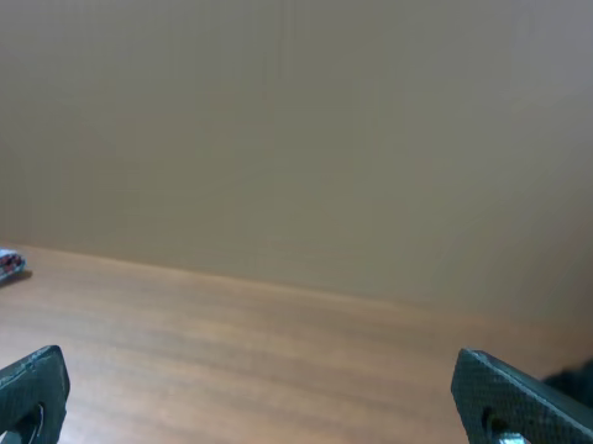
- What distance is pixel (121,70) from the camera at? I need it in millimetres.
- Approx. 624 millimetres.
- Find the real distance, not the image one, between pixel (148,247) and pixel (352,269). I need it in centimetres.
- Approx. 37.4 centimetres.
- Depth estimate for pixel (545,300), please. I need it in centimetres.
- Approx. 58.4 centimetres.
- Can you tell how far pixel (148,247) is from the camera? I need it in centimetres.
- Approx. 72.9 centimetres.
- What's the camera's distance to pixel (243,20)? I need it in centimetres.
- Approx. 55.2 centimetres.
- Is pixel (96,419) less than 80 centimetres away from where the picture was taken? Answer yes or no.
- Yes.
